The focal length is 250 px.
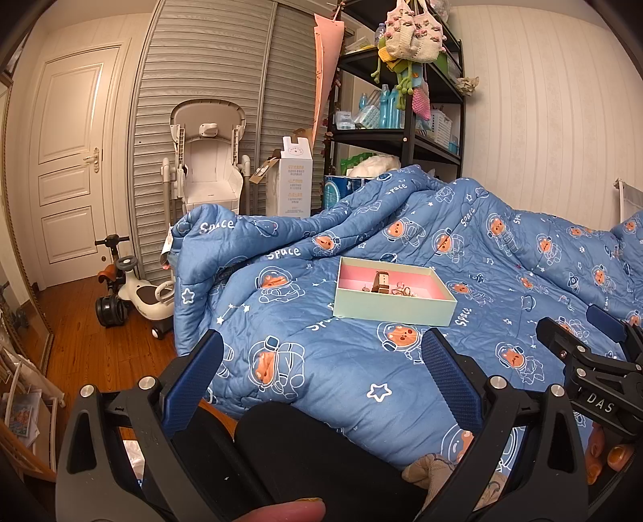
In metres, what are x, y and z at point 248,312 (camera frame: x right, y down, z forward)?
(-0.116, 0.085, 0.376)

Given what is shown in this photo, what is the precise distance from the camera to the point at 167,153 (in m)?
1.178

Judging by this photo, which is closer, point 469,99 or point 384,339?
point 384,339

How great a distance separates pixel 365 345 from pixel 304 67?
82.54 inches

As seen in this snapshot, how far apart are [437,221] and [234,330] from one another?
1.862 feet

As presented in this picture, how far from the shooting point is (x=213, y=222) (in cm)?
45.2

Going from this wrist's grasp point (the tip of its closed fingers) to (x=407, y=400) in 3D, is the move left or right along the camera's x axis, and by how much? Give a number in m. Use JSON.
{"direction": "right", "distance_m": 0.093}

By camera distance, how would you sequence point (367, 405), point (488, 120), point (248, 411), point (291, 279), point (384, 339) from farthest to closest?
1. point (488, 120)
2. point (291, 279)
3. point (384, 339)
4. point (248, 411)
5. point (367, 405)

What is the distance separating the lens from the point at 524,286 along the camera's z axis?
51.2 cm

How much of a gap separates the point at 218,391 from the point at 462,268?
64.0 centimetres

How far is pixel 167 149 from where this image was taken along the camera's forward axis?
46.01 inches

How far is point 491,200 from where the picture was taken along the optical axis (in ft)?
2.010

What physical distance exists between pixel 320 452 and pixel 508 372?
0.276 metres

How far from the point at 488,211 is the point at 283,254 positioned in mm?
603

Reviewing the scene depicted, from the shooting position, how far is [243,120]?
1331 millimetres

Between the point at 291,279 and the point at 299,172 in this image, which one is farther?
the point at 299,172

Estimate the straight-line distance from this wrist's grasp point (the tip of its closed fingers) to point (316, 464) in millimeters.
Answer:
175

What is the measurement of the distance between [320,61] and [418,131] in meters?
0.571

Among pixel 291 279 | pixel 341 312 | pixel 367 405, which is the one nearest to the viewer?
pixel 367 405

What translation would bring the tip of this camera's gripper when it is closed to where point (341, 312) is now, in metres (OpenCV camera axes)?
(0.032, 0.048, 0.246)

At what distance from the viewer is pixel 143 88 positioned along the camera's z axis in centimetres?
90.6

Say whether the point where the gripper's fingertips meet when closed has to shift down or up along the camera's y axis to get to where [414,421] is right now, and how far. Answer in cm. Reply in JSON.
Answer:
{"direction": "down", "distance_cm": 13.0}

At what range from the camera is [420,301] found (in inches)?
14.00

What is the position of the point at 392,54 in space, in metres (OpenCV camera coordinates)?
(0.279, -0.807, 0.690)

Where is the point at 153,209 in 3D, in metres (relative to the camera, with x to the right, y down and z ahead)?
(-1.018, -0.307, 1.234)

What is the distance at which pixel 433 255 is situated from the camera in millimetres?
622

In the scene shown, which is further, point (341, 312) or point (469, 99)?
point (469, 99)
